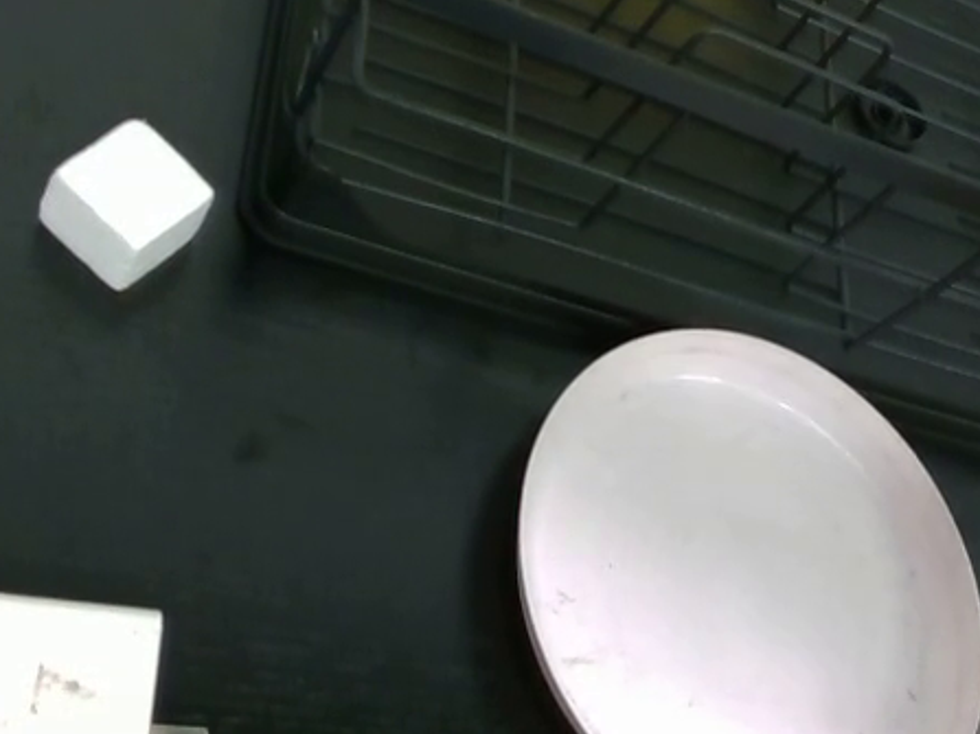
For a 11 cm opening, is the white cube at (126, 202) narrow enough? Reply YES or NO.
YES
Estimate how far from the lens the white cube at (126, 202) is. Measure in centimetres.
41.3 cm
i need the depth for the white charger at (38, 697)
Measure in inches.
13.4 in
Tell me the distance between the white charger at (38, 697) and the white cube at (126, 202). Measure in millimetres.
157 mm
